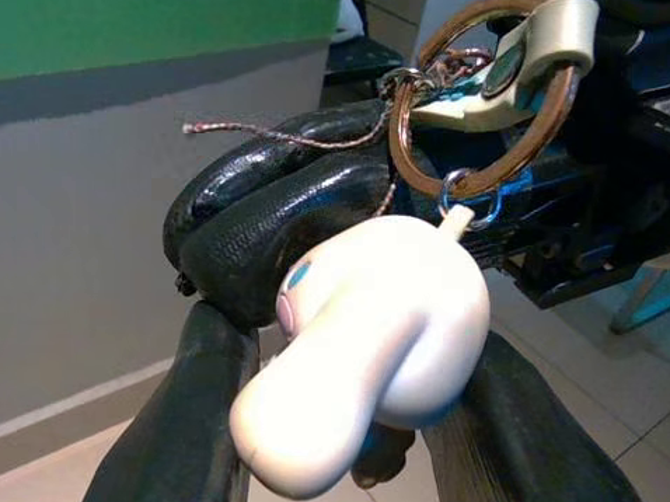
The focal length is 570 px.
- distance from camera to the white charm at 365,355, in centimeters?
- about 6.5 cm
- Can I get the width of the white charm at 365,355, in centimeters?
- about 3.7 cm
